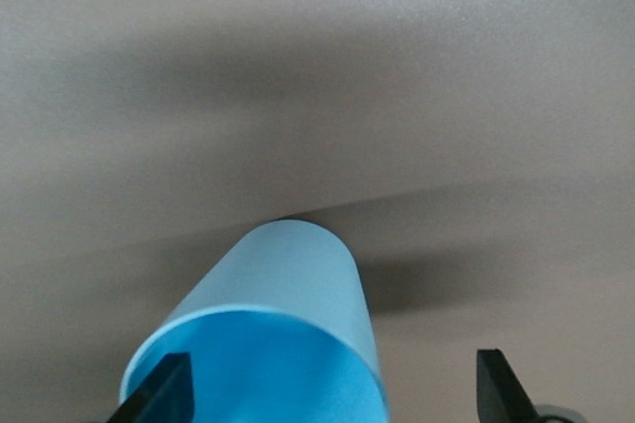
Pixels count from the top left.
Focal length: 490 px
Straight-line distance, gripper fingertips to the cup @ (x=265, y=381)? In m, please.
My estimate: 0.041 m.

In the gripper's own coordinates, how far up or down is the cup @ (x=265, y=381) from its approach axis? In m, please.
It's 0.020 m down.

